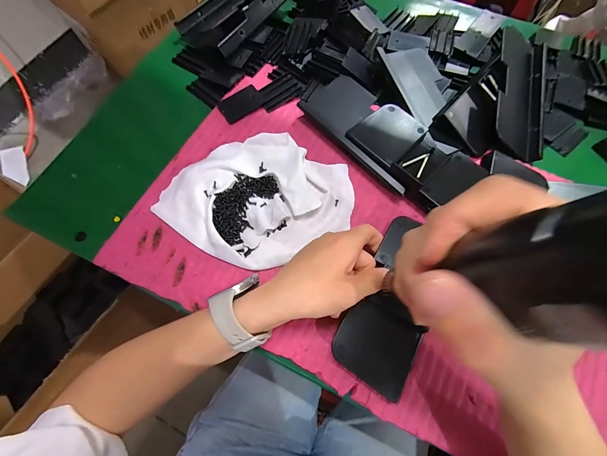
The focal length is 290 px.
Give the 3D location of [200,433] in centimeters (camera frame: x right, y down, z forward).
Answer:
(-15.7, 31.4, 43.6)

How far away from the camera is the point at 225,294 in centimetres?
23.5

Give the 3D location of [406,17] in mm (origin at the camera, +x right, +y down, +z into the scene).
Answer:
(155, -317, 430)

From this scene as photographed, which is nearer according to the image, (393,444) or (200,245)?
(200,245)

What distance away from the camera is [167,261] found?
30.7cm

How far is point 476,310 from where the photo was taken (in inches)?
3.57

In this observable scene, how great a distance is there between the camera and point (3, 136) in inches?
49.88

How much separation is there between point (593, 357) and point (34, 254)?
1316 millimetres

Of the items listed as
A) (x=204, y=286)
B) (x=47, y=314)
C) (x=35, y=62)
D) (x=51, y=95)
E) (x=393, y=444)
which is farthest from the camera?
(x=51, y=95)

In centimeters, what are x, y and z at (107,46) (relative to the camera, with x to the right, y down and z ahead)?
(-86.8, -80.3, 126.2)

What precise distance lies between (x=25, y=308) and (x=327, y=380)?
121.6 centimetres

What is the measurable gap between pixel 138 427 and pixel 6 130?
1371 millimetres

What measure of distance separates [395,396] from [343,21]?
46.8 centimetres

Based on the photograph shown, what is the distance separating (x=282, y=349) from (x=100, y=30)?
1.541 metres

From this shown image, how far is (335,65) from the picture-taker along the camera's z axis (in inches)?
14.94

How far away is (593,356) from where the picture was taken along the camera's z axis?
10.90 inches

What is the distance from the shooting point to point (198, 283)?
29.9 cm

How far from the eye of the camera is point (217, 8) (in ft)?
1.434

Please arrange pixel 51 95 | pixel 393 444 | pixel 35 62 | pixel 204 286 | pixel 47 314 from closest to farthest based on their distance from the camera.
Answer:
pixel 204 286 → pixel 393 444 → pixel 47 314 → pixel 35 62 → pixel 51 95

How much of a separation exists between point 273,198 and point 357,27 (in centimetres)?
28.3

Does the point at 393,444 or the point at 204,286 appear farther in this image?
the point at 393,444

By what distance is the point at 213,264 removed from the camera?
302 mm

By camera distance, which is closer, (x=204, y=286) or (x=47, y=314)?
(x=204, y=286)
